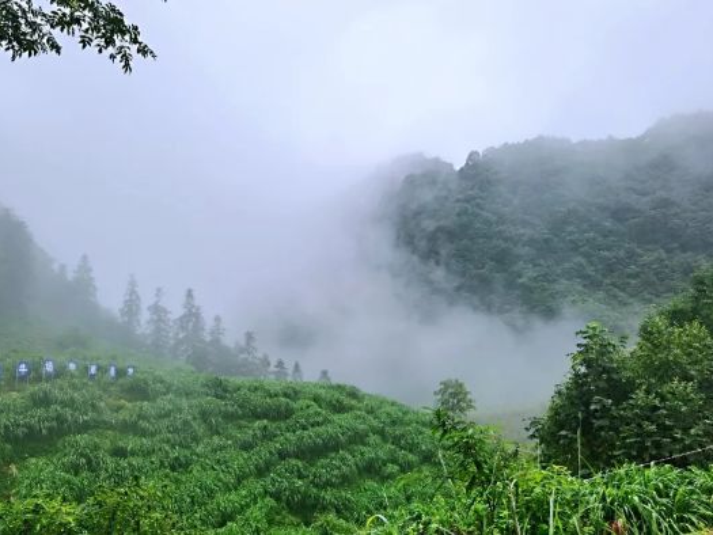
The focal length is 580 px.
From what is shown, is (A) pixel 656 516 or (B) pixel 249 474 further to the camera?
(B) pixel 249 474

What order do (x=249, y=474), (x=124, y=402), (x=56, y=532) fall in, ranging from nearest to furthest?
(x=56, y=532)
(x=249, y=474)
(x=124, y=402)

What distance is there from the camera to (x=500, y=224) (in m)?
78.8

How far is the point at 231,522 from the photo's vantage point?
12.1m

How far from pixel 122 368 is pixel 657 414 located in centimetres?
2038

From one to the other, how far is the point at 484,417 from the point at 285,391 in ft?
63.4

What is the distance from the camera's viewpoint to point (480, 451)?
138 inches

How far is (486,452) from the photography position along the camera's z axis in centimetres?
355

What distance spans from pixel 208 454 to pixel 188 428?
1.92m

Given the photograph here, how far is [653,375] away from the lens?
34.8 feet

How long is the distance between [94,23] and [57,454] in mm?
11863

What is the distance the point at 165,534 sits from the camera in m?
4.58

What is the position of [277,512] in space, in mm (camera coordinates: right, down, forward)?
(-1818, 5644, 13300)

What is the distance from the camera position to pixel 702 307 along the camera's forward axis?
14.1 metres

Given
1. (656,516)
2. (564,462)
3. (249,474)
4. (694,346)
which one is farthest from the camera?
(249,474)

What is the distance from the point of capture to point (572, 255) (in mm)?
68370

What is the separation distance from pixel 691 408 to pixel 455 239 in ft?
232

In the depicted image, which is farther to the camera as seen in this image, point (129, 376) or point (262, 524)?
point (129, 376)

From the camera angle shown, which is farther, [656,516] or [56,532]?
[56,532]

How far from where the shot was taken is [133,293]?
61026mm

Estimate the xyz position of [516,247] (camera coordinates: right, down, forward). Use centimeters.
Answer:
(2008, -247, 7330)

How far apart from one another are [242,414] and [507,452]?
16.3m

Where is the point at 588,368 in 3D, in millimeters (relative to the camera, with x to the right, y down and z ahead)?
(3842, 1677, 9705)
